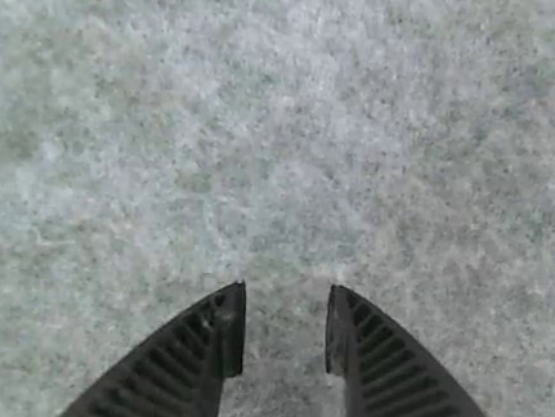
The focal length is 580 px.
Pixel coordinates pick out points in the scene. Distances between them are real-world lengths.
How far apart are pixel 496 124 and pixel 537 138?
1.3 cm

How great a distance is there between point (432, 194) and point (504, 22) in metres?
0.059

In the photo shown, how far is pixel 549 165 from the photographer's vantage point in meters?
0.164

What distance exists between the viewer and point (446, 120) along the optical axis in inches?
6.29

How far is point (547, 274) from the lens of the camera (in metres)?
0.162

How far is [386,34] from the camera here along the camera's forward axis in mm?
161

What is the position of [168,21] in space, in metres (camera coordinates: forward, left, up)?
(0.150, 0.028, 0.048)

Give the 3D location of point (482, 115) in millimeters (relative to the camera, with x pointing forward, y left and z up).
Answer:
(162, -58, 27)

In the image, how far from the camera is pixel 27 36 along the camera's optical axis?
0.471ft

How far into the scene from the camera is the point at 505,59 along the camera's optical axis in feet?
0.553

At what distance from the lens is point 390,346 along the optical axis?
0.114 metres

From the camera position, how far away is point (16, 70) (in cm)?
14.1

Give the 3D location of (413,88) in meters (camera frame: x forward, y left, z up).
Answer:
(0.158, -0.038, 0.033)

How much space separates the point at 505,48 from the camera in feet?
0.554
